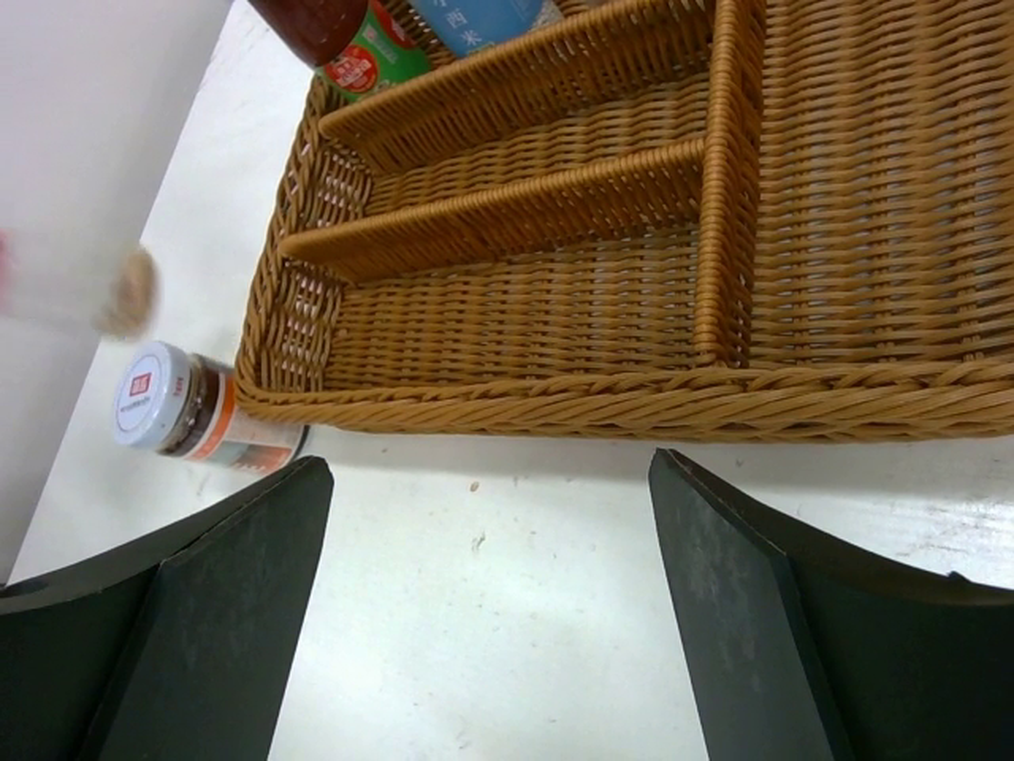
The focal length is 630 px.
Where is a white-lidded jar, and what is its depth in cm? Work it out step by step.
Position in the image: (175, 411)
Endpoints: (200, 461), (223, 365)
Apparent span = √((223 − 200)² + (461 − 365)²) = 99 px
Actual span ≈ 5.6 cm
Depth = focal length × actual span / apparent span = 630 × 5.6 / 99 = 35.6 cm
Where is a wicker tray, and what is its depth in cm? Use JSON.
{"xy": [878, 336], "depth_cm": 22.0}
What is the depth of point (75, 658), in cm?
6.2
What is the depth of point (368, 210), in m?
0.42
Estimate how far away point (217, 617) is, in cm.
9.2
